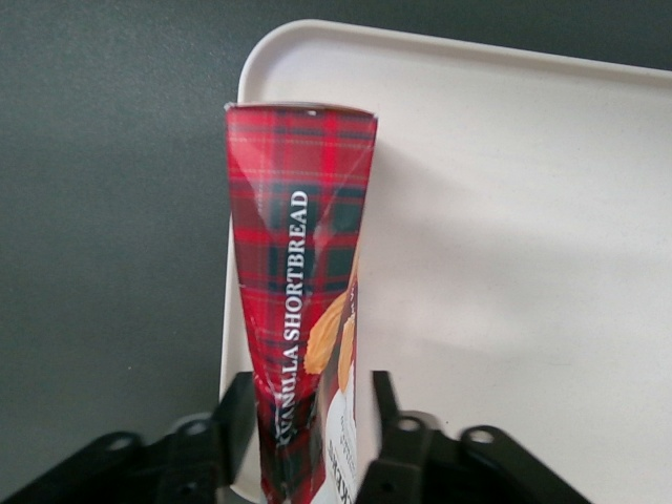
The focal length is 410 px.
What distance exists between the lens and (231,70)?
0.666 ft

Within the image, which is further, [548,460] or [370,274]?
[548,460]

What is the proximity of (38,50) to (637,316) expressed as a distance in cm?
35.1

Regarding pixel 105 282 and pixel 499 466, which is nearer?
pixel 499 466

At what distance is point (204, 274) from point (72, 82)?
11.5 cm

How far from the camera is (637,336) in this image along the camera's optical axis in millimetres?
240

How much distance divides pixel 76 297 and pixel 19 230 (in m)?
0.045

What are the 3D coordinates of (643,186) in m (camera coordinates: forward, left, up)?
(0.221, -0.166, 0.039)

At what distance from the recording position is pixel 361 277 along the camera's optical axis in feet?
0.739

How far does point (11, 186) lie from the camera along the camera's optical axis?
21.1 centimetres

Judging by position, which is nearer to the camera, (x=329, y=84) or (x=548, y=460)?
(x=329, y=84)

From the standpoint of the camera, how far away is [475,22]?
20.2 cm

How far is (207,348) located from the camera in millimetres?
234

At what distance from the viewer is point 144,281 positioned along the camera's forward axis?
0.225 meters

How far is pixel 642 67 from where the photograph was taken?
206mm

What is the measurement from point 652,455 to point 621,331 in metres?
0.089

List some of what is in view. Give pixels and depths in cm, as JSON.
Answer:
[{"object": "red cookie box", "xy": [298, 243], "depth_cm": 10.6}, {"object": "tray", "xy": [504, 210], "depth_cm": 22.1}]

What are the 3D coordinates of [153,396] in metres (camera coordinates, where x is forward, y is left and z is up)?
(0.240, 0.110, -0.082)
